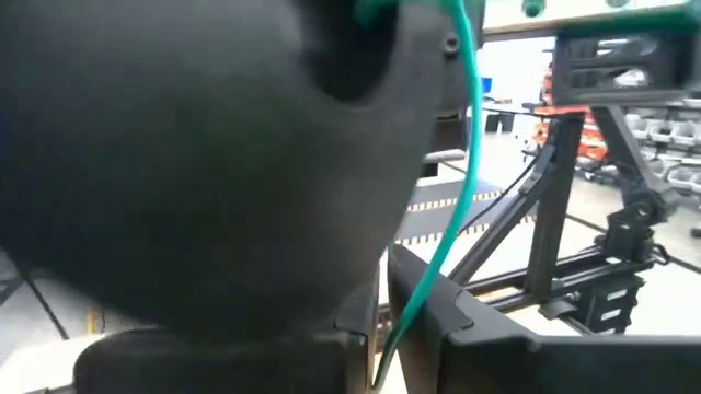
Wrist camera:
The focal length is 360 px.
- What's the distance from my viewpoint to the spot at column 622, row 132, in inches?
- 24.3 in
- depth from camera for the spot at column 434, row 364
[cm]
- 6.8 cm
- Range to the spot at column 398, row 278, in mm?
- 89 mm
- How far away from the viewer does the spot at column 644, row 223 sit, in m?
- 0.632 m
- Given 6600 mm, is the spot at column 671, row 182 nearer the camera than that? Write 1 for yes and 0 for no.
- 1
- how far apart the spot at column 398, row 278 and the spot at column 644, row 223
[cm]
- 74.7 cm
